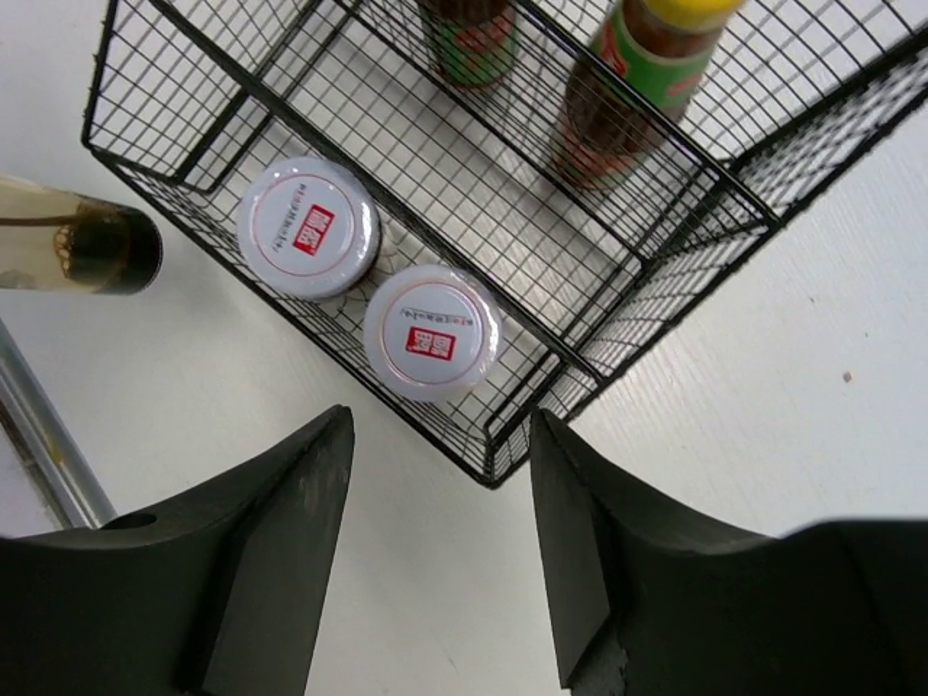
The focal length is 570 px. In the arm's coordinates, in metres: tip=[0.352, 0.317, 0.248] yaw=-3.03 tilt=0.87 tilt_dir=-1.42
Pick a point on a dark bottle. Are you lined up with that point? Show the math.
Dark bottle: at (65, 239)
Spot straight below the gripper: (459, 390)
Error right in the image ≈ -0.155 m
Error up in the image ≈ 0.061 m
Image right, in the arm's axes = (cos(yaw), sin(yaw)) = (cos(-3.03), sin(-3.03)) = (-0.994, -0.111)
Image up, in the arm's axes = (-sin(yaw), cos(yaw)) = (0.111, -0.994)
Move = error right · image right + error up · image up = -0.155 · (-0.994, -0.111) + 0.061 · (0.111, -0.994) = (0.161, -0.043) m
Target = tip + move = (0.352, 0.317) + (0.161, -0.043) = (0.513, 0.274) m
Length of the move = √(0.161² + (-0.043)²) = 0.167 m
Lined up (within 0.02 m)? 0.167 ≥ 0.02, so no
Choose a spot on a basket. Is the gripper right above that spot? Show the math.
Basket: at (210, 90)
Spot straight below the gripper: (459, 390)
Error right in the image ≈ -0.174 m
Error up in the image ≈ 0.189 m
Image right, in the arm's axes = (cos(yaw), sin(yaw)) = (cos(-3.03), sin(-3.03)) = (-0.994, -0.111)
Image up, in the arm's axes = (-sin(yaw), cos(yaw)) = (0.111, -0.994)
Move = error right · image right + error up · image up = -0.174 · (-0.994, -0.111) + 0.189 · (0.111, -0.994) = (0.194, -0.169) m
Target = tip + move = (0.352, 0.317) + (0.194, -0.169) = (0.546, 0.148) m
Length of the move = √(0.194² + (-0.169)²) = 0.257 m
Lined up (within 0.02 m)? 0.257 ≥ 0.02, so no
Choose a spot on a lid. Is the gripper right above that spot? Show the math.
Lid: at (308, 216)
Spot straight below the gripper: (459, 390)
Error right in the image ≈ -0.066 m
Error up in the image ≈ 0.075 m
Image right, in the arm's axes = (cos(yaw), sin(yaw)) = (cos(-3.03), sin(-3.03)) = (-0.994, -0.111)
Image up, in the arm's axes = (-sin(yaw), cos(yaw)) = (0.111, -0.994)
Move = error right · image right + error up · image up = -0.066 · (-0.994, -0.111) + 0.075 · (0.111, -0.994) = (0.074, -0.067) m
Target = tip + move = (0.352, 0.317) + (0.074, -0.067) = (0.426, 0.250) m
Length of the move = √(0.074² + (-0.067)²) = 0.100 m
Lined up (within 0.02 m)? 0.100 ≥ 0.02, so no
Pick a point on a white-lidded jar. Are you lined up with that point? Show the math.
White-lidded jar: at (432, 325)
Spot straight below the gripper: (459, 390)
Error right in the image ≈ -0.012 m
Error up in the image ≈ 0.029 m
Image right, in the arm's axes = (cos(yaw), sin(yaw)) = (cos(-3.03), sin(-3.03)) = (-0.994, -0.111)
Image up, in the arm's axes = (-sin(yaw), cos(yaw)) = (0.111, -0.994)
Move = error right · image right + error up · image up = -0.012 · (-0.994, -0.111) + 0.029 · (0.111, -0.994) = (0.015, -0.027) m
Target = tip + move = (0.352, 0.317) + (0.015, -0.027) = (0.367, 0.290) m
Length of the move = √(0.015² + (-0.027)²) = 0.031 m
Lined up (within 0.02 m)? 0.031 ≥ 0.02, so no
